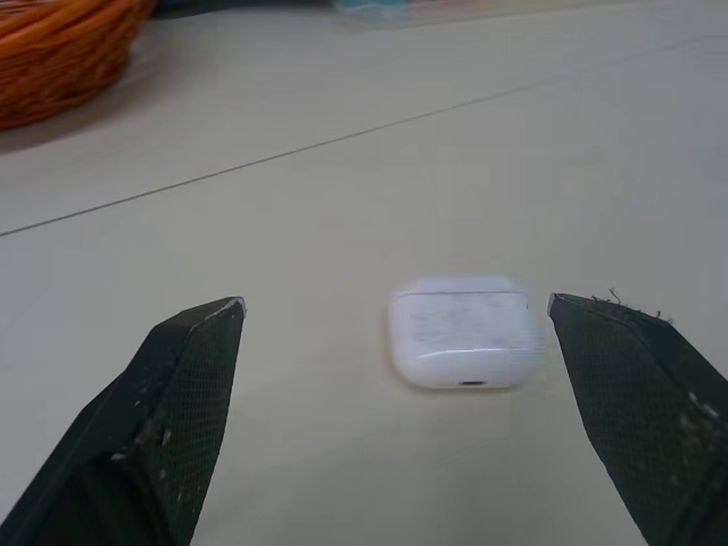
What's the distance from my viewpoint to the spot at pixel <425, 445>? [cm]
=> 11.6
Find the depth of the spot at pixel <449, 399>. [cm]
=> 13.5
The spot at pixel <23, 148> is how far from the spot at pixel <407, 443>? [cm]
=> 29.4
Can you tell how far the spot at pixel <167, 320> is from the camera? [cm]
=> 7.8
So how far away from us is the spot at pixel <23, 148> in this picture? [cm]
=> 26.7
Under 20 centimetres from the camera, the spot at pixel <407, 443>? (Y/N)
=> Y
